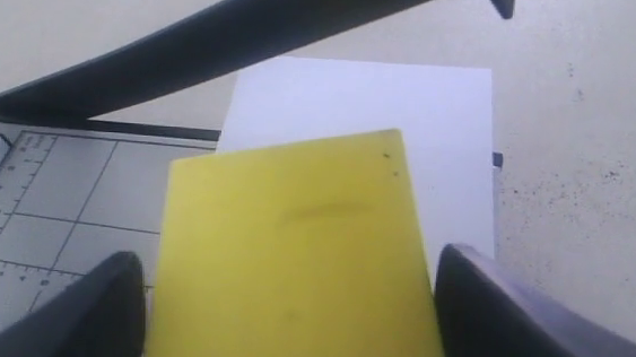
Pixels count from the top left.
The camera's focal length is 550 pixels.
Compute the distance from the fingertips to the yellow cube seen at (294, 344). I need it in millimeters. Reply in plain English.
approx 11 millimeters
